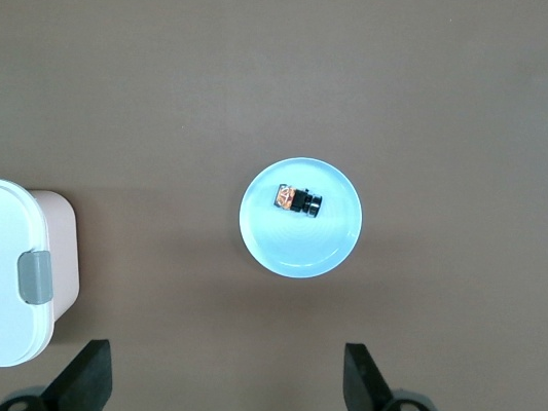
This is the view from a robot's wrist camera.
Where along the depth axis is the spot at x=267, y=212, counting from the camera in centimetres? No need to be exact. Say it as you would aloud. sixty-two centimetres
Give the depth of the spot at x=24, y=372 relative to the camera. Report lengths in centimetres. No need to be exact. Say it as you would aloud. sixty-five centimetres
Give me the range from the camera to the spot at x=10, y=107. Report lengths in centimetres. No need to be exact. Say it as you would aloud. sixty centimetres
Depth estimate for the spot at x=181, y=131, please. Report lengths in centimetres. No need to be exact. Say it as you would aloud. sixty-one centimetres
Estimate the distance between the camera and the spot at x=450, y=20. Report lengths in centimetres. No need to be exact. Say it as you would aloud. fifty-nine centimetres
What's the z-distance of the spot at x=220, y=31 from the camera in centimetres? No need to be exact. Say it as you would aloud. fifty-nine centimetres
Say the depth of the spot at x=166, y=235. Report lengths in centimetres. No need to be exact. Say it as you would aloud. sixty-three centimetres
